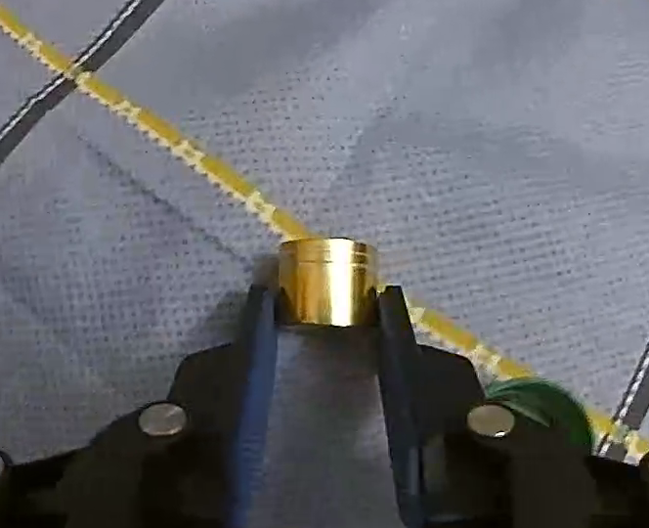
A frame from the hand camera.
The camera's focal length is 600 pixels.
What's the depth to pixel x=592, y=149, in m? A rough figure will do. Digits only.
0.15
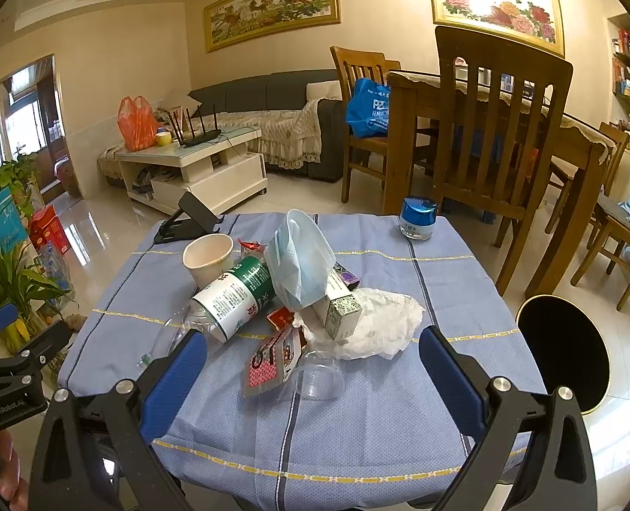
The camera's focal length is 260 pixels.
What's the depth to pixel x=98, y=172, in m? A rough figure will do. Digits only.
2.22
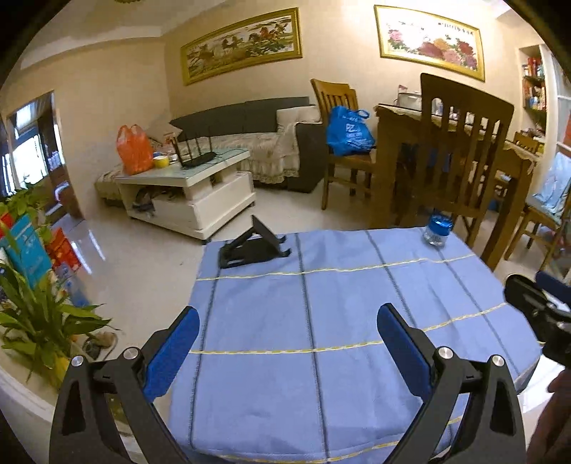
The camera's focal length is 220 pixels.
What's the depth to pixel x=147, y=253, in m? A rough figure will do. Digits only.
1.28
